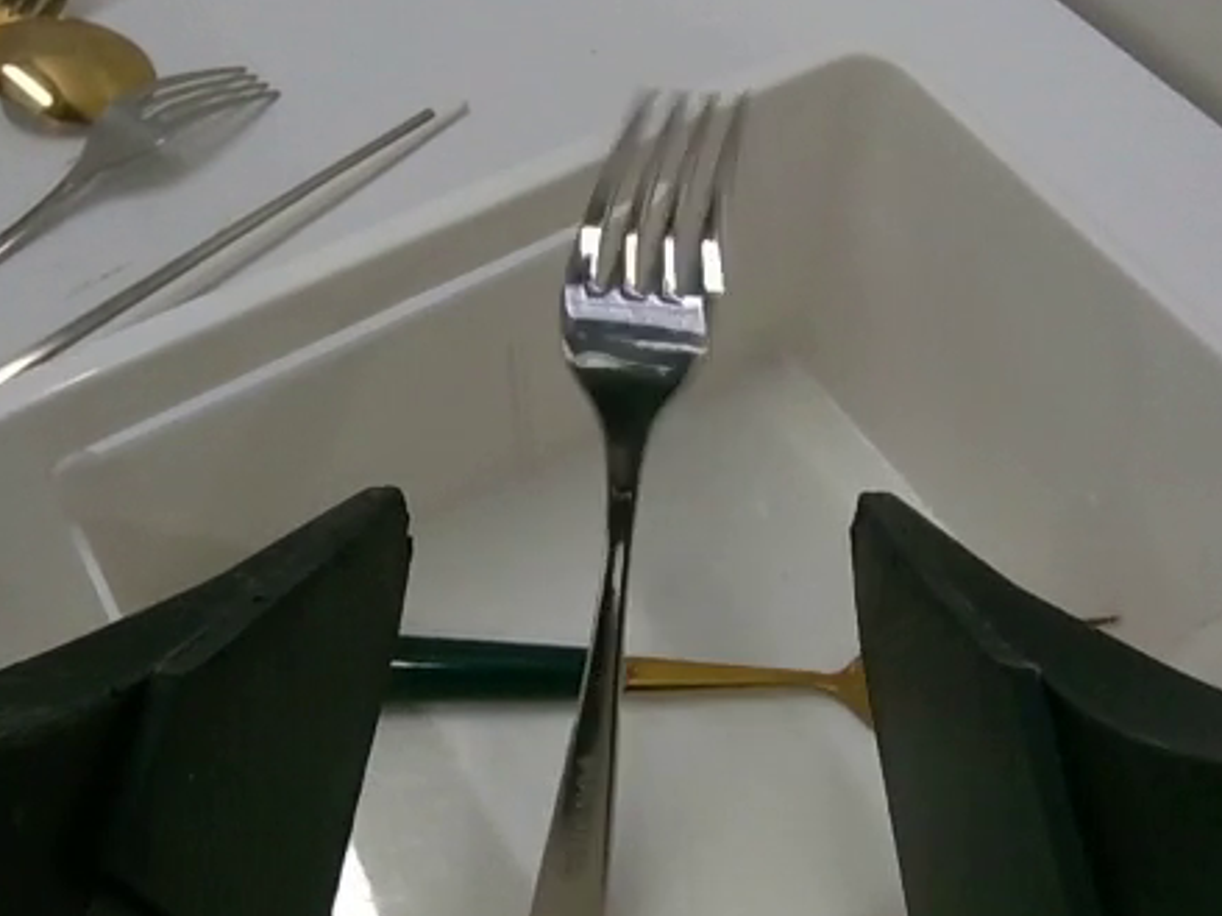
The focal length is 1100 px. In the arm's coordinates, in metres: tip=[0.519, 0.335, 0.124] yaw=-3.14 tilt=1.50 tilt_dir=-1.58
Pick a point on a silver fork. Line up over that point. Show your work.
Silver fork: pixel (633, 307)
Going straight down, the gripper lands at: (601, 730)
Error right in the picture ~ 0.000 m
Error up in the picture ~ 0.038 m
Picture right, in the arm's axes = (cos(yaw), sin(yaw)) = (cos(-3.14), sin(-3.14)) = (-1.000, -0.002)
Picture up, in the arm's axes = (-sin(yaw), cos(yaw)) = (0.002, -1.000)
Move = error right * picture right + error up * picture up = 0.000 * (-1.000, -0.002) + 0.038 * (0.002, -1.000) = (0.000, -0.038) m
Target = tip + move = (0.519, 0.335) + (0.000, -0.038) = (0.519, 0.297) m
Length of the move = sqrt(0.000**2 + (-0.038)**2) = 0.038 m
Lined up before moving (within 0.02 m)? 0.038 >= 0.02, so no
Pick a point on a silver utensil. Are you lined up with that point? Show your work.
Silver utensil: pixel (393, 146)
Going straight down, the gripper lands at: (601, 730)
Error right in the picture ~ -0.068 m
Error up in the picture ~ 0.169 m
Picture right, in the arm's axes = (cos(yaw), sin(yaw)) = (cos(-3.14), sin(-3.14)) = (-1.000, -0.002)
Picture up, in the arm's axes = (-sin(yaw), cos(yaw)) = (0.002, -1.000)
Move = error right * picture right + error up * picture up = -0.068 * (-1.000, -0.002) + 0.169 * (0.002, -1.000) = (0.068, -0.169) m
Target = tip + move = (0.519, 0.335) + (0.068, -0.169) = (0.587, 0.166) m
Length of the move = sqrt(0.068**2 + (-0.169)**2) = 0.182 m
Lined up (within 0.02 m)? 0.182 >= 0.02, so no
